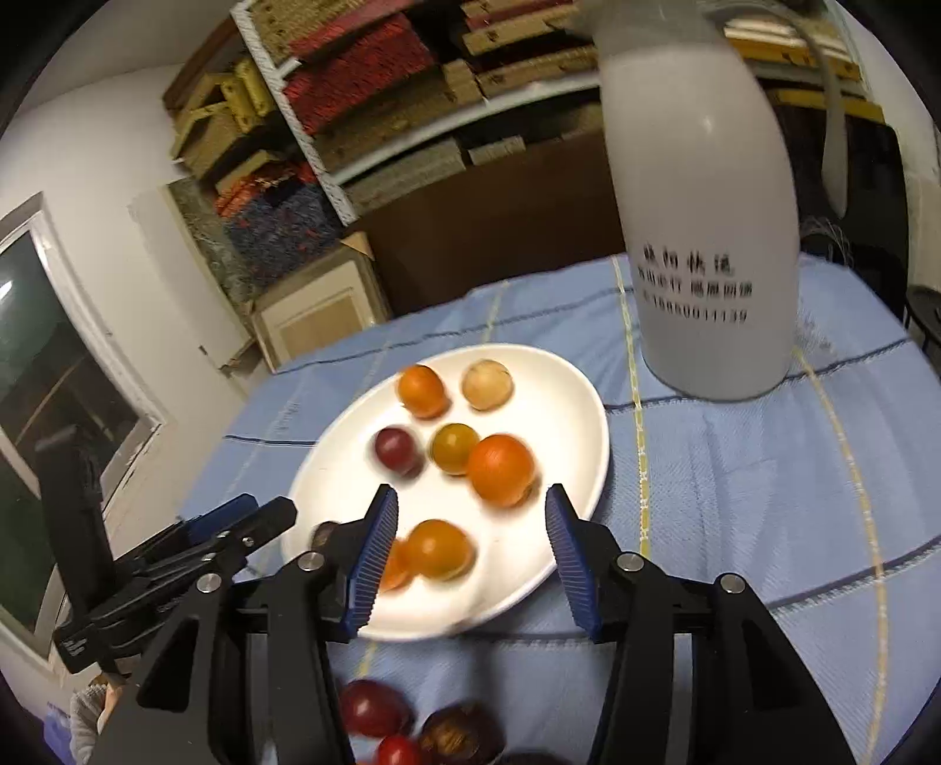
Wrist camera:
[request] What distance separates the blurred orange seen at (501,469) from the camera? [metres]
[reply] 0.203
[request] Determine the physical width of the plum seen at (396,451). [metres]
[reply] 0.031
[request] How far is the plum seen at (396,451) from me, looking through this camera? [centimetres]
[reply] 26.2
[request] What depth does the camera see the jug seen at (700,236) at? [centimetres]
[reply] 15.8
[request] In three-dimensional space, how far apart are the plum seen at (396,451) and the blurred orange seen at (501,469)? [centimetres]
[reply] 9.4
